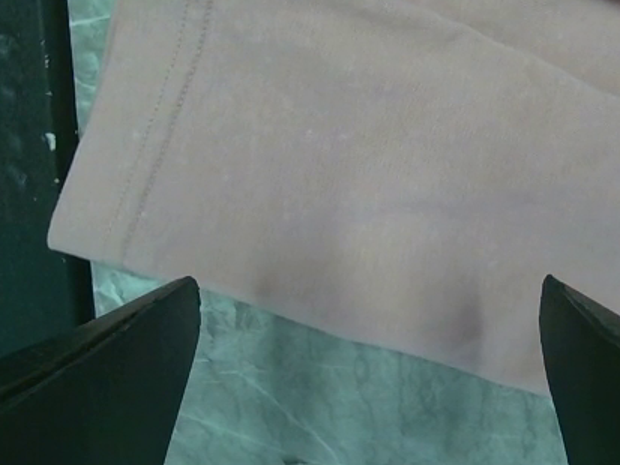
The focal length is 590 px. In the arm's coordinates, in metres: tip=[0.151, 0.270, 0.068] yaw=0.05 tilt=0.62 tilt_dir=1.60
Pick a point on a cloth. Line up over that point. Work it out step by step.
Cloth: at (407, 92)
Going straight down, the gripper lands at: (371, 232)
Offset right in the picture ≈ 0.012 m
Offset up in the picture ≈ 0.047 m
Picture right, in the arm's axes = (cos(yaw), sin(yaw)) = (cos(0.05), sin(0.05)) = (0.999, 0.050)
Picture up, in the arm's axes = (-sin(yaw), cos(yaw)) = (-0.050, 0.999)
Move = offset right * picture right + offset up * picture up = 0.012 * (0.999, 0.050) + 0.047 * (-0.050, 0.999) = (0.010, 0.048) m
Target = tip + move = (0.151, 0.270) + (0.010, 0.048) = (0.161, 0.318) m
Distance to move = sqrt(0.010^2 + 0.048^2) = 0.049 m
Lined up before the move (within 0.02 m)? 0.049 >= 0.02, so no
